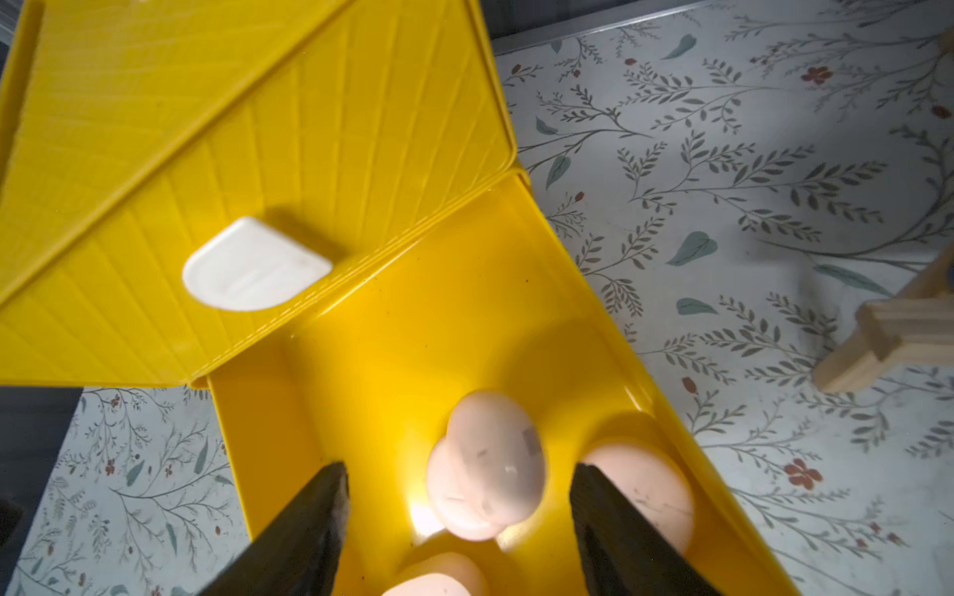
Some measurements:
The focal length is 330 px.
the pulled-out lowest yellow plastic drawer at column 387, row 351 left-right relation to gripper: Left
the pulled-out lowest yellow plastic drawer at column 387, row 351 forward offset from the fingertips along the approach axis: 10.6 centimeters
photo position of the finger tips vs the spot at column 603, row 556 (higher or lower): Higher
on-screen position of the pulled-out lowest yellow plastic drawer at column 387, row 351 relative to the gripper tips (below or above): Above
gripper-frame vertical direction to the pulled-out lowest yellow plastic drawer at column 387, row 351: Down
